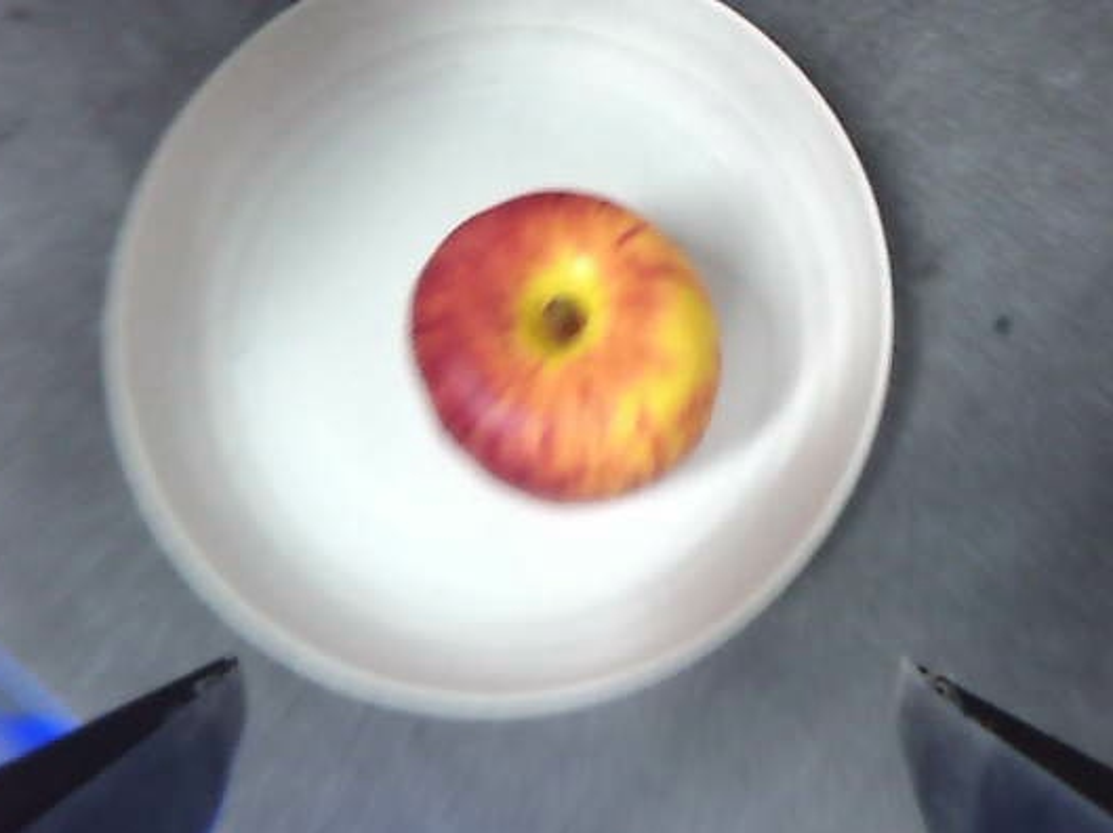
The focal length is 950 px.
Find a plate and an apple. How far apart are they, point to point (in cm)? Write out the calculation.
Plate: at (297, 478), depth ≈ 26.6 cm
Apple: at (564, 324), depth ≈ 19.9 cm
Gap in the image plane ≈ 8.3 cm
Depth gap = 26.6 - 19.9 = 6.7 cm
Straight-line distance = √(gap in the image plane² + depth gap²) = √(8.3² + 6.7²) = 10.7 cm
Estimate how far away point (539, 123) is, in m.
0.266
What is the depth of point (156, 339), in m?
0.257
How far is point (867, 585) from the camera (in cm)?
25.5
